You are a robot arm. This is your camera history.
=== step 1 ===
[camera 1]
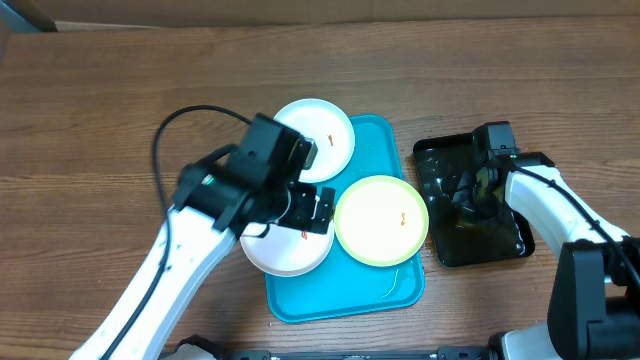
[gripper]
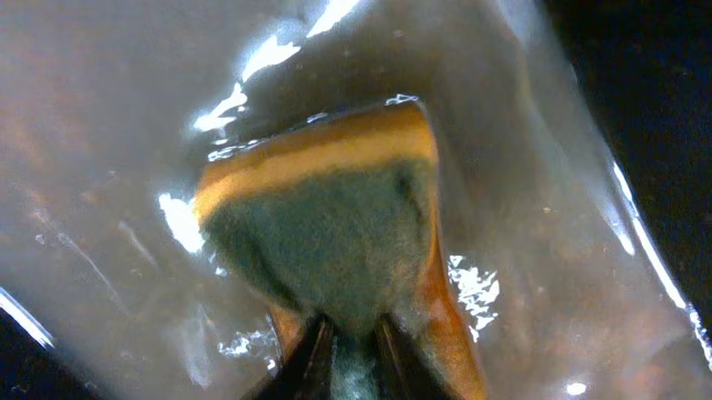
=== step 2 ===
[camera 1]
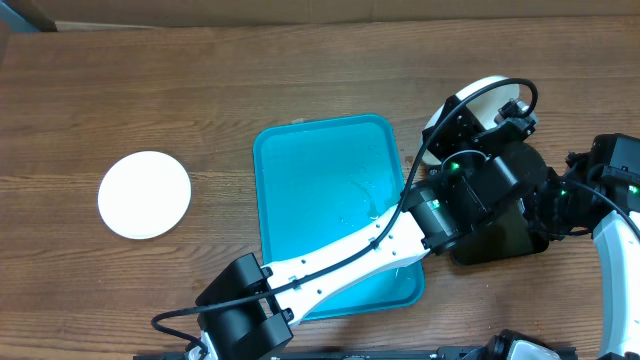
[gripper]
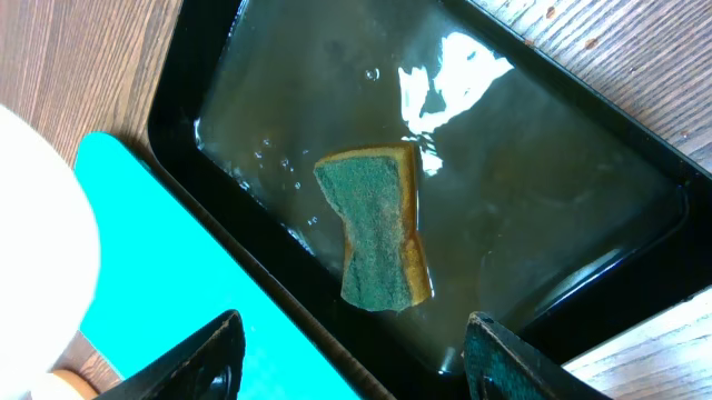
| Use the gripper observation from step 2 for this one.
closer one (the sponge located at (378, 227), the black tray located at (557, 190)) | the black tray |
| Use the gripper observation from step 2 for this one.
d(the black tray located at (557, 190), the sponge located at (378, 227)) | 9 centimetres |
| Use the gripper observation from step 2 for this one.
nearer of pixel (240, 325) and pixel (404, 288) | pixel (240, 325) |
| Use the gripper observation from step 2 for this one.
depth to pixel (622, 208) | 17 centimetres |
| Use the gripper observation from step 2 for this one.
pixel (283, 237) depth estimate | 26 centimetres |
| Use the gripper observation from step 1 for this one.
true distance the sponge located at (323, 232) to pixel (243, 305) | 4 centimetres |
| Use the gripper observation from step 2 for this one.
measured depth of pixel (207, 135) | 27 centimetres |
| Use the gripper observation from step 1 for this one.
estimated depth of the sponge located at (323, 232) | 9 centimetres |
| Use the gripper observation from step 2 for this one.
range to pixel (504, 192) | 19 centimetres |
